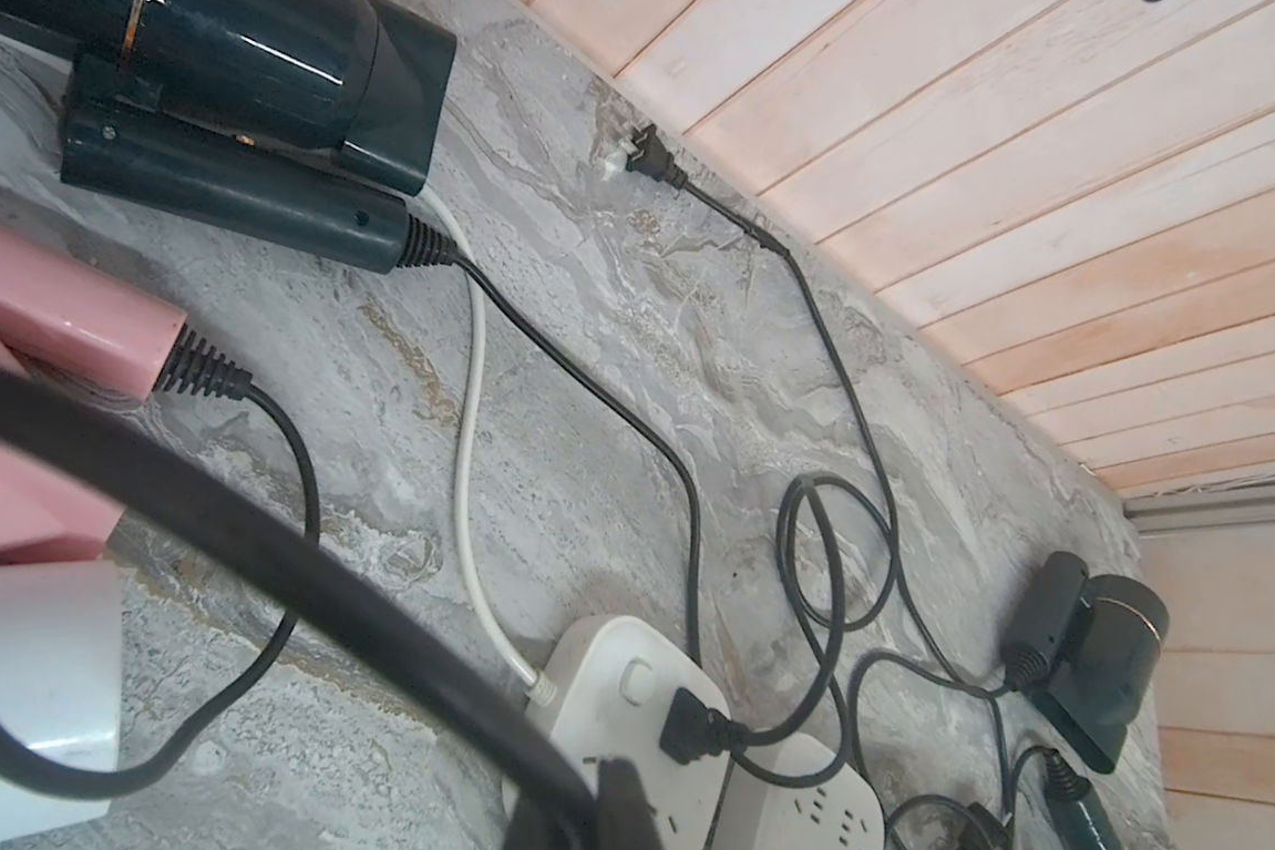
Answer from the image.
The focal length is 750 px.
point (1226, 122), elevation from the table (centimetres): 21.9
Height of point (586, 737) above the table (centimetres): 2.9
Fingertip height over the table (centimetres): 21.6
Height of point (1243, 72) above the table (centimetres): 23.5
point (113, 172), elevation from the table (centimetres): 2.6
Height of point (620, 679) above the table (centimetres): 2.9
